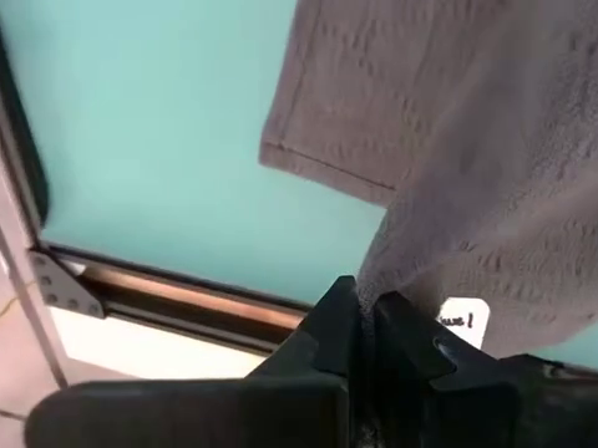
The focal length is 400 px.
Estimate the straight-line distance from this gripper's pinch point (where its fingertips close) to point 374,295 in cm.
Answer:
1.7

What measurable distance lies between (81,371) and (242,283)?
0.267 m

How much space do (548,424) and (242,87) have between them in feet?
0.767

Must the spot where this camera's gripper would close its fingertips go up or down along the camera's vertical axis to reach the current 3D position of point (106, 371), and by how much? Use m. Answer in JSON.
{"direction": "down", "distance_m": 0.138}

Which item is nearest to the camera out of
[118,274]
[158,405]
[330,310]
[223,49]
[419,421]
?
[158,405]

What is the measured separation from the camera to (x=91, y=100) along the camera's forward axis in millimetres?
275

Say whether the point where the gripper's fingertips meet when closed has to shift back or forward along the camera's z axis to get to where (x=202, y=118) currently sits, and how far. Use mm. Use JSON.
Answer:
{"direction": "forward", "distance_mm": 148}

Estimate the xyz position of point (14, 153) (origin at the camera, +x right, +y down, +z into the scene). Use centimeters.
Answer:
(-20.7, -5.1, 30.4)

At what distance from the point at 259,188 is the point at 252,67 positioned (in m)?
0.076

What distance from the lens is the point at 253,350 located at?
13.27 inches

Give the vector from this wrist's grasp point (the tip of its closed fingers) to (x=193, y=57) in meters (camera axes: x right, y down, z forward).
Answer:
(-0.078, -0.117, 0.131)

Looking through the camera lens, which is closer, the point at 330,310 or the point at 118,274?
the point at 330,310

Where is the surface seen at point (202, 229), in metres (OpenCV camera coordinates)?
(-0.071, 0.004, 0.302)

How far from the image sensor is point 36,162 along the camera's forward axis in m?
0.317

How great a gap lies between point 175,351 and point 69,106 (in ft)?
0.734

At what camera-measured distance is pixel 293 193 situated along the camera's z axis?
263 millimetres

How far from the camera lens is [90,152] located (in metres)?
0.298

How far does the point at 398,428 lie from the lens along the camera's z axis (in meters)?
0.072

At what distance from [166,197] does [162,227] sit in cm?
2.8

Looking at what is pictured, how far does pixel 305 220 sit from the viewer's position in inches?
10.67

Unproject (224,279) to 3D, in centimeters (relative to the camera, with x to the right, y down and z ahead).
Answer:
(-5.8, 4.4, 32.0)

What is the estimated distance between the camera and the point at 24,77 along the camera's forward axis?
11.12 inches

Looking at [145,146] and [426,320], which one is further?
[145,146]

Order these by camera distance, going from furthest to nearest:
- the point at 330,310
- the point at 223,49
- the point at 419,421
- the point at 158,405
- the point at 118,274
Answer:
1. the point at 118,274
2. the point at 223,49
3. the point at 330,310
4. the point at 419,421
5. the point at 158,405

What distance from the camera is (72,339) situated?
423mm

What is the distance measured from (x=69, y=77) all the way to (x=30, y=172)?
0.295 ft

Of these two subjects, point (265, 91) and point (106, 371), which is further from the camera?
point (106, 371)
